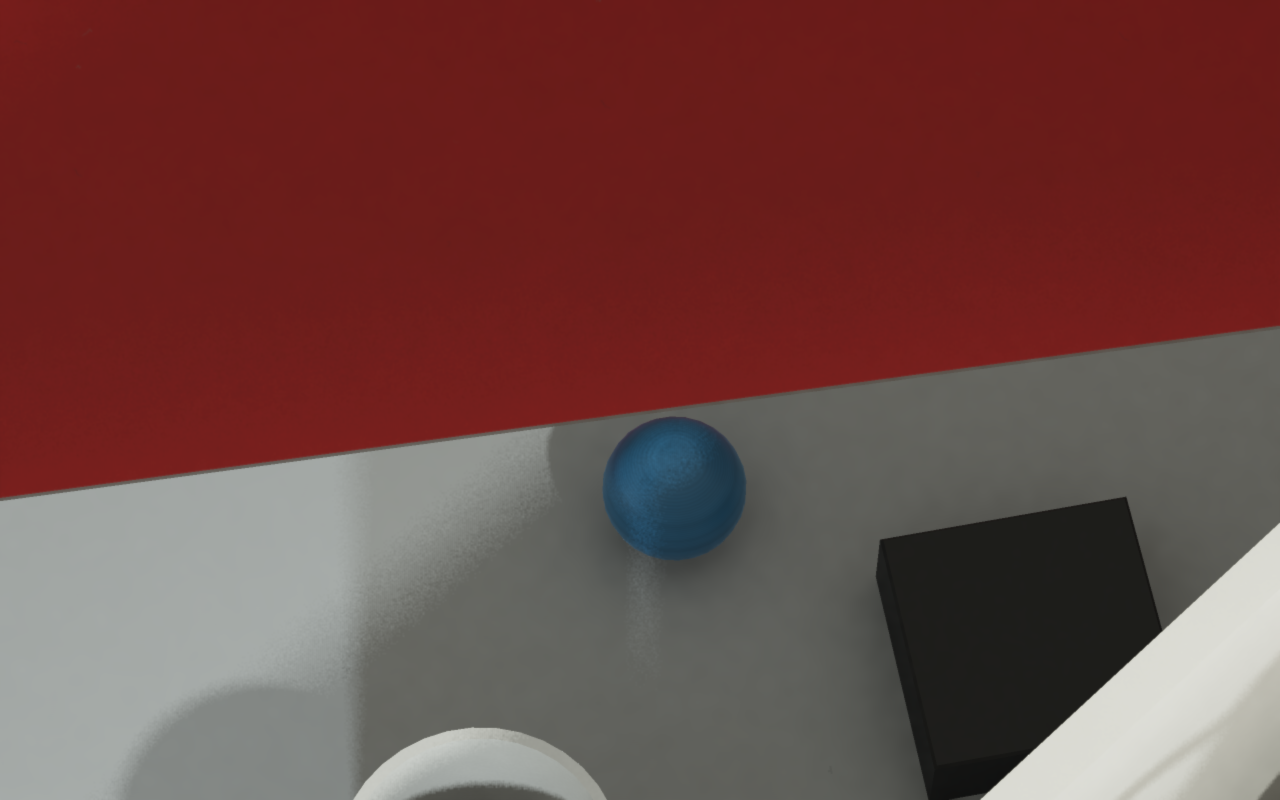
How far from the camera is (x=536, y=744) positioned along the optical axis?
1032 millimetres

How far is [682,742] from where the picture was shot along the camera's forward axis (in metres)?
1.121

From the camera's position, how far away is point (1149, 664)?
2.928 feet

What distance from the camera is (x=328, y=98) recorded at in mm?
1934

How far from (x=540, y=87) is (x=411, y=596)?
82.1 cm

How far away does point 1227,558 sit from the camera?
114.5cm

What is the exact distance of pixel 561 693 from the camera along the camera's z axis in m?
1.128

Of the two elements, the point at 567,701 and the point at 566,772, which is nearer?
the point at 566,772

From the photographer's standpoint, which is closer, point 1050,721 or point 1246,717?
point 1246,717

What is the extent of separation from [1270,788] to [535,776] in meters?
0.192

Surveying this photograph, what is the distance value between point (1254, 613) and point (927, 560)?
225mm

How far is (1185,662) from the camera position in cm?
89.3

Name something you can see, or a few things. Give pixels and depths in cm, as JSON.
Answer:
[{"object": "box", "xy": [1010, 632], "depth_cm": 110.7}]

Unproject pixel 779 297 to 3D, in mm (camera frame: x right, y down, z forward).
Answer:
(64, -47, 1886)

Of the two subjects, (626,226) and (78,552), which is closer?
(78,552)

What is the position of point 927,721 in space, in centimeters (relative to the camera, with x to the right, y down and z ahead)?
(7.7, 8.6, 109.5)

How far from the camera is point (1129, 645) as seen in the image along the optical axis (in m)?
1.105

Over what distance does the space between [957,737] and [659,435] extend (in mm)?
116
